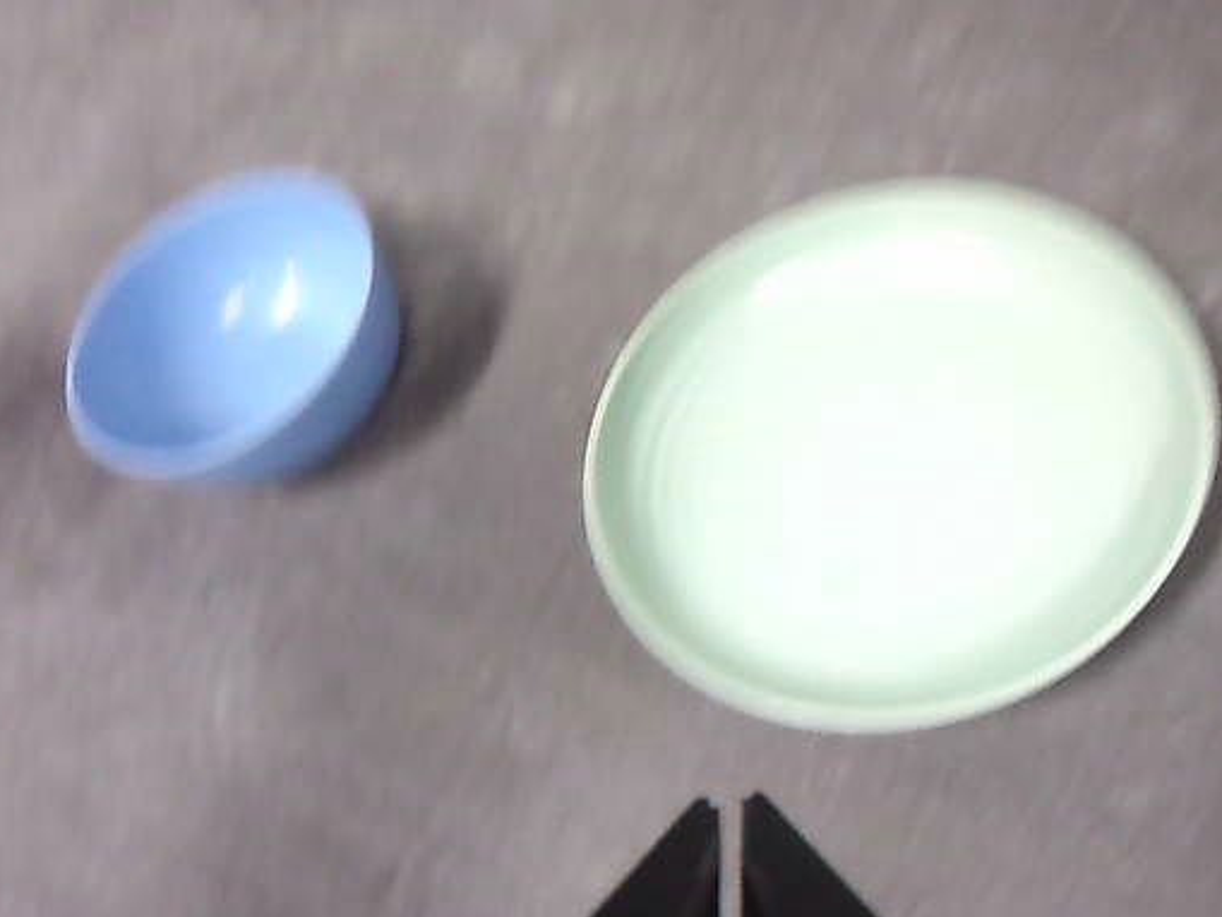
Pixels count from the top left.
the bowl how wide
a: 215 millimeters
b: 132 millimeters
-> b
Does the plate or the bowl sit farther from the camera?
a: the plate
b: the bowl
-> b
The plate at pixel (901, 450) and the bowl at pixel (231, 330): distance?
a: 587 millimeters
b: 294 millimeters
-> b
